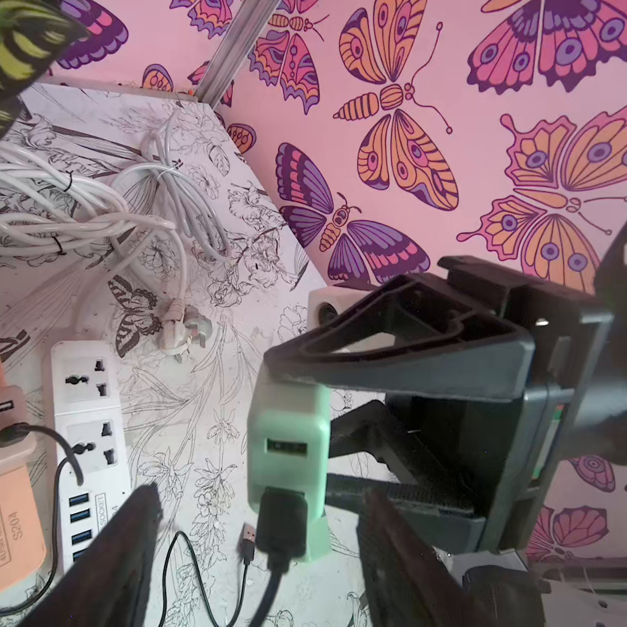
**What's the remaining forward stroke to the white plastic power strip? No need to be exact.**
6 inches

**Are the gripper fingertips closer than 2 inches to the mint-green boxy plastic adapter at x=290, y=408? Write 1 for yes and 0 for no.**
1

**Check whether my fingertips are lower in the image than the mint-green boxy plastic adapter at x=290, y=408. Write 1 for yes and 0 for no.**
1

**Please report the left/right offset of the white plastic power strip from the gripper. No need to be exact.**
left by 6 inches

